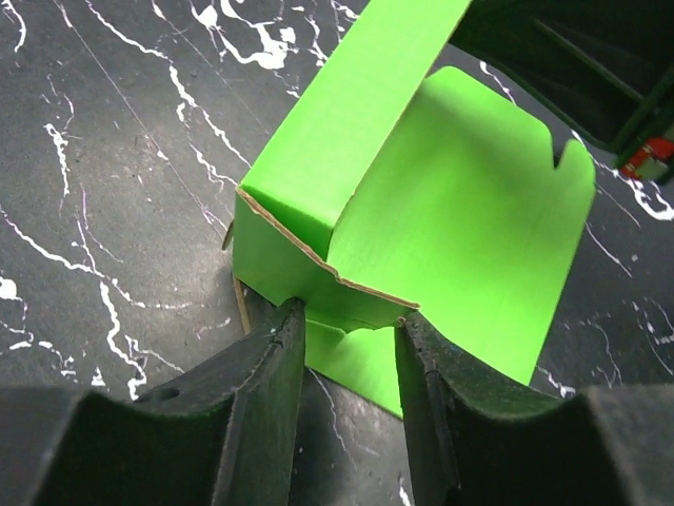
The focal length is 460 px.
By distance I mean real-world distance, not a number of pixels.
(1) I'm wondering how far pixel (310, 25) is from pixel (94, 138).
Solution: about 10.5 centimetres
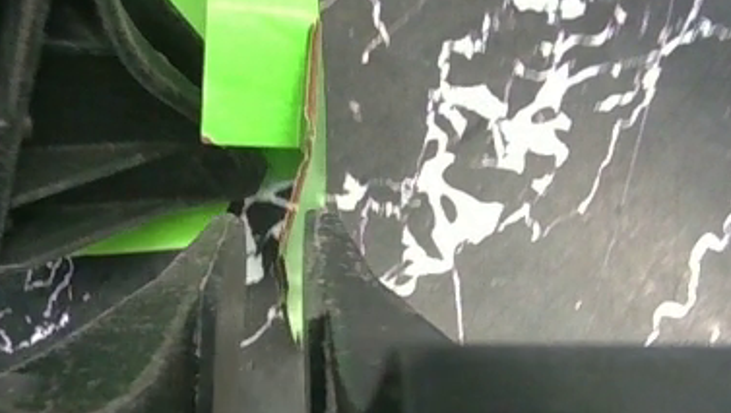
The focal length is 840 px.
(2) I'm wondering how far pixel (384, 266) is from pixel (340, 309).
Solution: about 14.5 centimetres
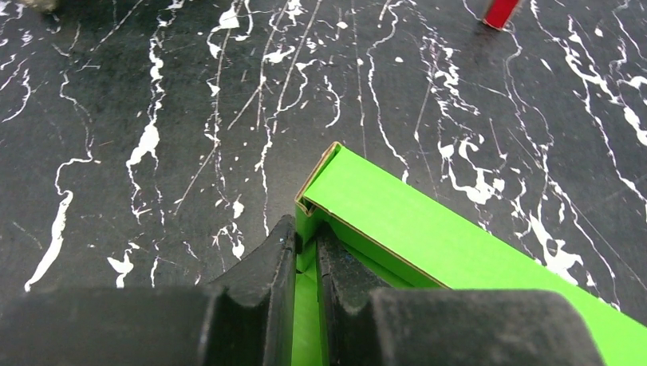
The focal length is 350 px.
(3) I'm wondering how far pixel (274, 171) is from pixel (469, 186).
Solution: about 11.0 centimetres
